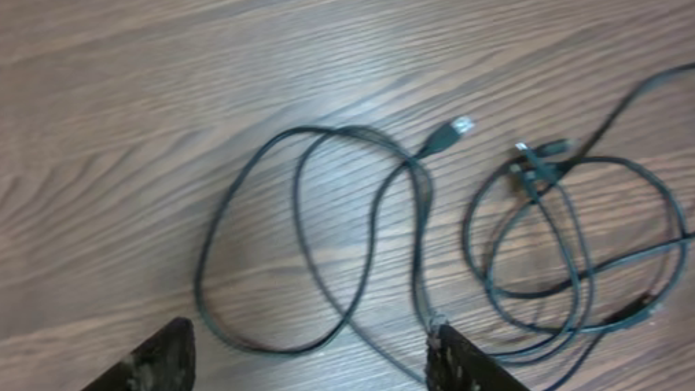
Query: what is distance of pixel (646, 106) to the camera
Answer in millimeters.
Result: 397 millimeters
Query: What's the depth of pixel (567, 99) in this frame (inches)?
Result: 15.3 inches
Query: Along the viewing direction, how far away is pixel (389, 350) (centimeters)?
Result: 37.5 centimeters
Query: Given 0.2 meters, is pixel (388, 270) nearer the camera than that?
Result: no
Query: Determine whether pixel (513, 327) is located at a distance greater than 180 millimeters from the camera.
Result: yes
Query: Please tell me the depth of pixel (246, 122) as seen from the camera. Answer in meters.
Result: 0.357 meters
